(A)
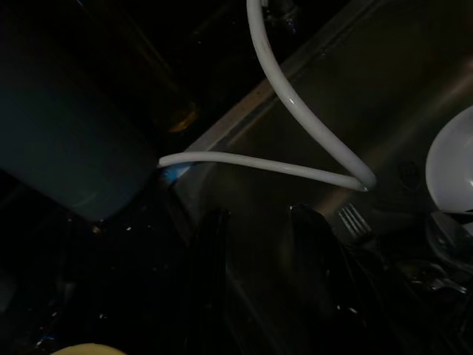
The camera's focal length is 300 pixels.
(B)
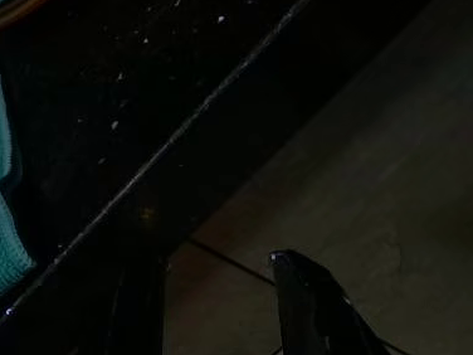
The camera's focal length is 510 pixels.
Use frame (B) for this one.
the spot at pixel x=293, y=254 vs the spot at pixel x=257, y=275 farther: spot at pixel x=257, y=275
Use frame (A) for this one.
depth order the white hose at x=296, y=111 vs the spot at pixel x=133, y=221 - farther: spot at pixel x=133, y=221
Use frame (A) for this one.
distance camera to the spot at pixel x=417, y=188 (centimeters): 35.2
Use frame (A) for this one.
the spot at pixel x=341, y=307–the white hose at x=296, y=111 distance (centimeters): 11.6
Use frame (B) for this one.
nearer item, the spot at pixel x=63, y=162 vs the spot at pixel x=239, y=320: spot at pixel x=63, y=162
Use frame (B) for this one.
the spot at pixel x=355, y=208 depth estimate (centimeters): 28.6
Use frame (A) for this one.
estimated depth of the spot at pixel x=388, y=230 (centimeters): 33.9
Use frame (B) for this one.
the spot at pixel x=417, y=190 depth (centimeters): 30.7
